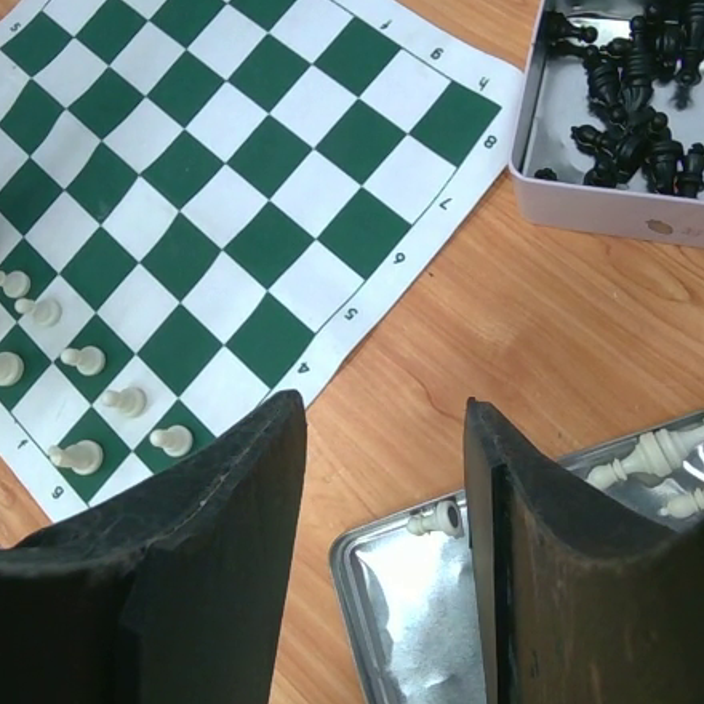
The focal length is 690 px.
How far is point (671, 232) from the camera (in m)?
0.310
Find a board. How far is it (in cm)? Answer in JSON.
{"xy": [210, 136], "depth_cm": 39.1}
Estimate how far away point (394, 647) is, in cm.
31.0
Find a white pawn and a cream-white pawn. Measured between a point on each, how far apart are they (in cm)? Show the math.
White pawn: at (79, 456), depth ≈ 35.8 cm
Cream-white pawn: at (4, 365), depth ≈ 38.3 cm
Offset in the image plane ≈ 7.2 cm
Depth offset = 38.3 - 35.8 = 2.5 cm
Total distance = sqrt(offset in the image plane^2 + depth offset^2) = sqrt(7.2^2 + 2.5^2) = 7.6 cm
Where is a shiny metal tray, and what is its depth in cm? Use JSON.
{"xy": [399, 572], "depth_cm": 31.7}
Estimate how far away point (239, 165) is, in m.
0.383
